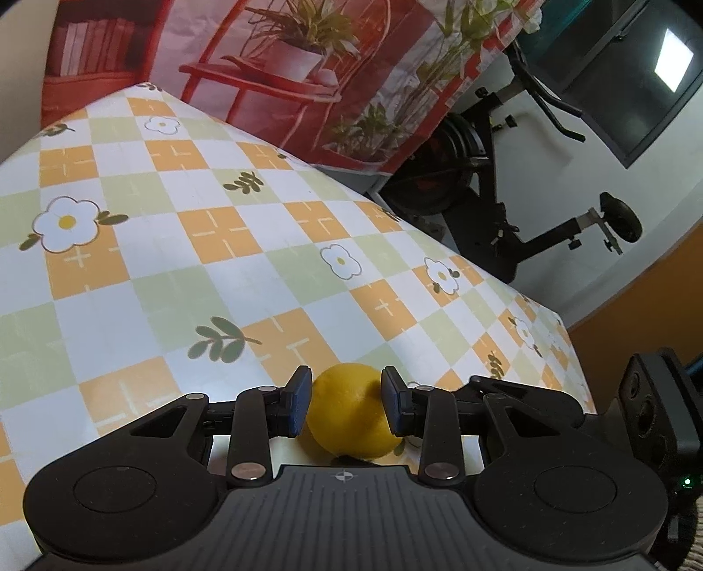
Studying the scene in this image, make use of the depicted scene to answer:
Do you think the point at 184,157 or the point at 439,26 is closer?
the point at 184,157

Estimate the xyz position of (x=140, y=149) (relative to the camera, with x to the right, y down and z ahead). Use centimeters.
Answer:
(-19.2, -13.7, 24.1)

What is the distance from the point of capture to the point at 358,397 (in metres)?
0.154

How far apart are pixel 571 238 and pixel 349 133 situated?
0.860 meters

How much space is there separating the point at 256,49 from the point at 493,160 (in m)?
0.966

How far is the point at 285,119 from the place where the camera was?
748 millimetres

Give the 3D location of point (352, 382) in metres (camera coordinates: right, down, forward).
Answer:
(0.003, 0.042, 0.159)

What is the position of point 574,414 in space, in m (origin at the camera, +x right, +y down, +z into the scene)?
(0.148, 0.076, 0.164)

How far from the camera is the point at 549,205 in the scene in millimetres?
1201

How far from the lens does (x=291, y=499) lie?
0.172ft

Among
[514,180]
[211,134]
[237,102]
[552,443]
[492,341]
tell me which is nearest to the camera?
[552,443]

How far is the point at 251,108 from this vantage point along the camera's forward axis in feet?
2.157

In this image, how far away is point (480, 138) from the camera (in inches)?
43.91

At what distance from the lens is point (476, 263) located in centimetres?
126.2

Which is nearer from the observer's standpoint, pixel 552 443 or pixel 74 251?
pixel 552 443

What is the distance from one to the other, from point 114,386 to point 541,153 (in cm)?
158.8

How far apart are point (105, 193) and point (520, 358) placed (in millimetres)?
493

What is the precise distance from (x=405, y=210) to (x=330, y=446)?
1354 millimetres

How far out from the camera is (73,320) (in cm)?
14.1

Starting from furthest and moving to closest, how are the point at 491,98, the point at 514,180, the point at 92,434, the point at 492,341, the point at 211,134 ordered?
the point at 514,180 > the point at 491,98 > the point at 492,341 > the point at 211,134 > the point at 92,434

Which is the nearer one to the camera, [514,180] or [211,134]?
[211,134]

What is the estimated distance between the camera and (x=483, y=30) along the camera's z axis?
2.396ft

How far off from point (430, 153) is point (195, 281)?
1269 millimetres
